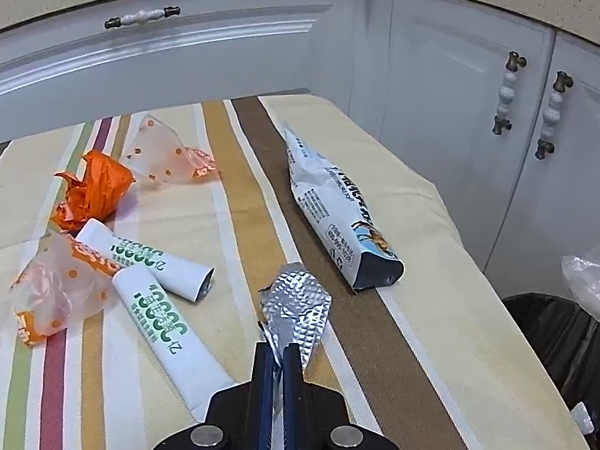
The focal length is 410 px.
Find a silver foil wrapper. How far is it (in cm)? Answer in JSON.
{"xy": [297, 302], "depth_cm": 16.1}
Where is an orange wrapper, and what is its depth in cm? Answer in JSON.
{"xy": [92, 194], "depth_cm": 23.0}
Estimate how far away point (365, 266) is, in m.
0.189
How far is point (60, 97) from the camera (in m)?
0.550
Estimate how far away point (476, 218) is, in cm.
59.7
